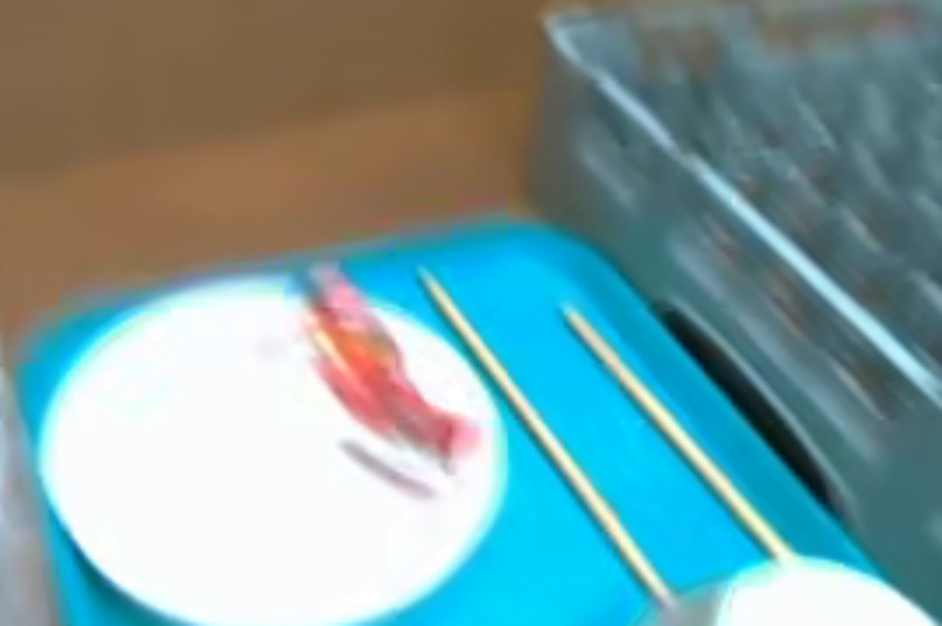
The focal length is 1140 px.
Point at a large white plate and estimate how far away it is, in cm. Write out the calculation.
Location: (215, 501)
Opposite edges: (50, 414), (491, 512)
Span in pixels = sqrt((491 - 50)^2 + (512 - 414)^2) = 452 px
Real span: about 18.7 cm
Distance from the camera = focal length * real span / span in pixels = 1140 * 18.7 / 452 = 47.2 cm
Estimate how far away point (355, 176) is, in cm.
69.6
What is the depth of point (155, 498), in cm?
46.1
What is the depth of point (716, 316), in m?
0.557
